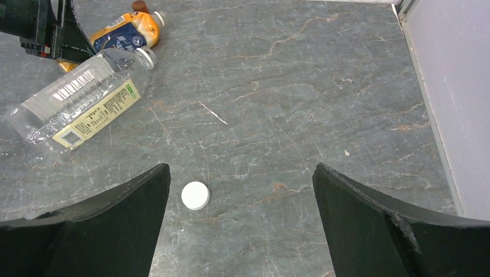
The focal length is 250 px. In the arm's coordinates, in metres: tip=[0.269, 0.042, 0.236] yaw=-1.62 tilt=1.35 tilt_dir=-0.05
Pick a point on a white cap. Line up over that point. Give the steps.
White cap: at (195, 191)
Where the gripper would land: (245, 223)
Offset right in the image ≈ -0.074 m
Offset up in the image ≈ 0.042 m
Image right, in the arm's axes = (cos(yaw), sin(yaw)) = (cos(-1.62), sin(-1.62)) = (-0.049, -0.999)
Image up, in the arm's axes = (-sin(yaw), cos(yaw)) = (0.999, -0.049)
Move = offset right · image right + offset up · image up = -0.074 · (-0.049, -0.999) + 0.042 · (0.999, -0.049) = (0.046, 0.072) m
Goal = tip + move = (0.269, 0.042) + (0.046, 0.072) = (0.315, 0.114) m
Length of the move = √(0.046² + 0.072²) = 0.085 m
Already lined up (within 0.02 m)? 0.085 ≥ 0.02, so no
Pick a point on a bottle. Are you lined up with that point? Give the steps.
Bottle: at (58, 118)
Where the gripper would land: (245, 223)
Offset right in the image ≈ -0.262 m
Offset up in the image ≈ 0.130 m
Image right, in the arm's axes = (cos(yaw), sin(yaw)) = (cos(-1.62), sin(-1.62)) = (-0.049, -0.999)
Image up, in the arm's axes = (-sin(yaw), cos(yaw)) = (0.999, -0.049)
Move = offset right · image right + offset up · image up = -0.262 · (-0.049, -0.999) + 0.130 · (0.999, -0.049) = (0.143, 0.255) m
Goal = tip + move = (0.269, 0.042) + (0.143, 0.255) = (0.412, 0.297) m
Length of the move = √(0.143² + 0.255²) = 0.292 m
Lined up (within 0.02 m)? 0.292 ≥ 0.02, so no
